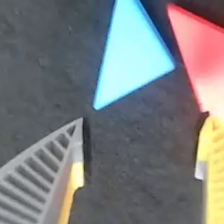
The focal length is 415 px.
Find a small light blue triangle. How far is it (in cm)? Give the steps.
Position in the image: (133, 46)
Endpoints: (105, 43), (173, 57)
Size in the image = √((173 − 105)² + (57 − 43)²) = 69 px
Physical size ≈ 2.5 cm
Distance = focal length × physical size / size in the image = 415 × 2.5 / 69 = 15.0 cm
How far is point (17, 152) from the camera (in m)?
0.181
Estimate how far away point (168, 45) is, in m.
0.151
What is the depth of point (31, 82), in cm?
16.8
